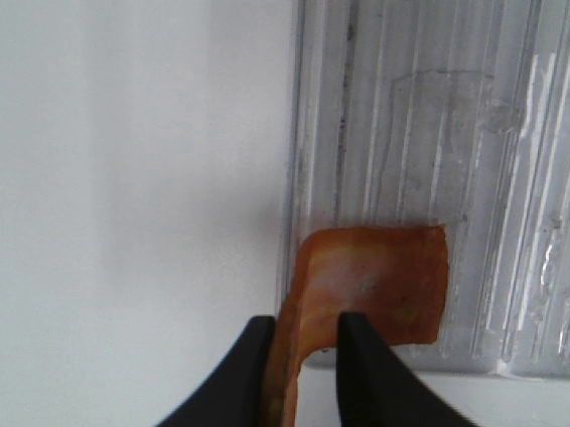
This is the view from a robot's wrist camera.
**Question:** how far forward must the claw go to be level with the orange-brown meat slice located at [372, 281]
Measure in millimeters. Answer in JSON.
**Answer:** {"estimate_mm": 49}

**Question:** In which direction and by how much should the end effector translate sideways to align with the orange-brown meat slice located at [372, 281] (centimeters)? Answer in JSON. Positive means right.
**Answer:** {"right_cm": 2.4}

